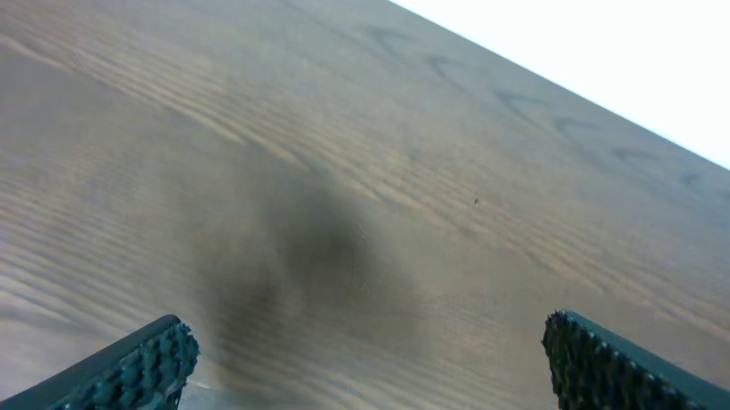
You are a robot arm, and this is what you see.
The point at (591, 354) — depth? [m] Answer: 0.076 meters
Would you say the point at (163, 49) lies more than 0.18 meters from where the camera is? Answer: yes
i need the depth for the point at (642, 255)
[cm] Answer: 44.3 centimeters
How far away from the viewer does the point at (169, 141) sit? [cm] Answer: 31.2 centimeters
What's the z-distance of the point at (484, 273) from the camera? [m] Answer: 0.352 meters
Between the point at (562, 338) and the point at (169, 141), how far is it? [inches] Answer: 12.7 inches
